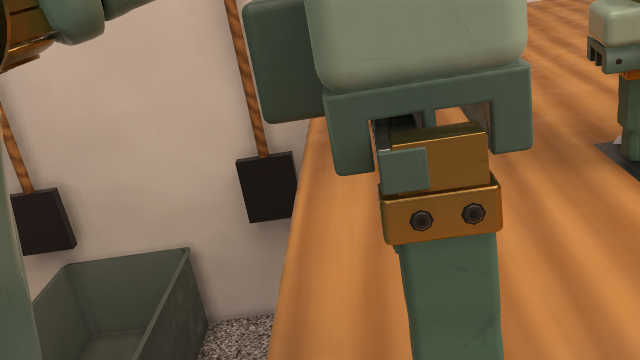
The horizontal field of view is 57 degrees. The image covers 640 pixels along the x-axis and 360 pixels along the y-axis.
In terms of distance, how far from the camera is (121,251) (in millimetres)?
1840

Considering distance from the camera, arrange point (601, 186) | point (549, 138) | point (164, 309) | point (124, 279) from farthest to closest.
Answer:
point (124, 279), point (164, 309), point (549, 138), point (601, 186)

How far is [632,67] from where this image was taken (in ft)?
1.471

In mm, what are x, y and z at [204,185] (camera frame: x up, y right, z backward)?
(-16, -342, -1747)

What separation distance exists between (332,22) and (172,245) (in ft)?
5.828

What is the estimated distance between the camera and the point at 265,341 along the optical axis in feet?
5.831

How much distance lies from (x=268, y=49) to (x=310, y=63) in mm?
13

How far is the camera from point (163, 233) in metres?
1.812

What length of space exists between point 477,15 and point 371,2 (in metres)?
0.023

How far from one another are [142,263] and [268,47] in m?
1.782

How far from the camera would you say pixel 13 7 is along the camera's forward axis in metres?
0.412

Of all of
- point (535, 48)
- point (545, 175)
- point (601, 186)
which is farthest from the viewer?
point (535, 48)

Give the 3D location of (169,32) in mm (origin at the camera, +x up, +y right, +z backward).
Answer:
(395, -403, -1583)

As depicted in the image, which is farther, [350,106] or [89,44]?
[89,44]

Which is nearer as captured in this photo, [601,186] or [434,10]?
[434,10]

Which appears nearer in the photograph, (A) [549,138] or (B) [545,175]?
(B) [545,175]

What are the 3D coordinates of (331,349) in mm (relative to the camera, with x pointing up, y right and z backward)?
(-97, 7, -337)

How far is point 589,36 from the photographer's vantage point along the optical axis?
1.579 feet

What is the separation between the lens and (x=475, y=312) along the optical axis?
0.446 ft

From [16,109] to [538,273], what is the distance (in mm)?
1666

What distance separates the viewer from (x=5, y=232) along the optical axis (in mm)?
374

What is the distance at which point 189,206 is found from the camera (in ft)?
5.821

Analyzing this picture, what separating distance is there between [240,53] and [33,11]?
1.127 meters
